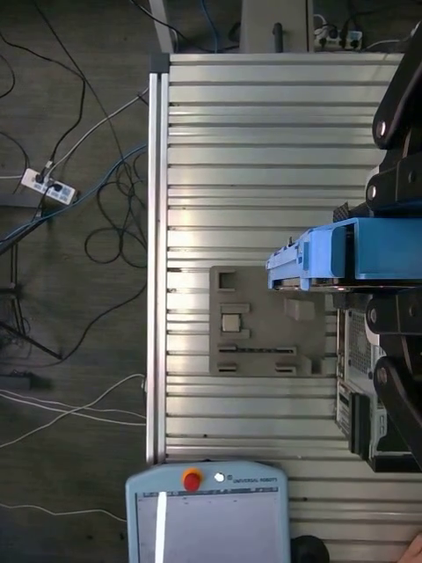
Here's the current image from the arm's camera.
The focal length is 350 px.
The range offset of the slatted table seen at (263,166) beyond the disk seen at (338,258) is 0.5 meters.
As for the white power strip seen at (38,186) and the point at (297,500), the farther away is the white power strip seen at (38,186).
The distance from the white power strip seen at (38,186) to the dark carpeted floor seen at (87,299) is 0.5 meters.
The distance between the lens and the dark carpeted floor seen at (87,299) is 1.5 meters.
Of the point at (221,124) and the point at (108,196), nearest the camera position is the point at (221,124).
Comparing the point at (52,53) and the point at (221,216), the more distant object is the point at (52,53).
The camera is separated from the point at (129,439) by 1.5 meters.
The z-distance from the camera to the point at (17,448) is 1.5 meters.
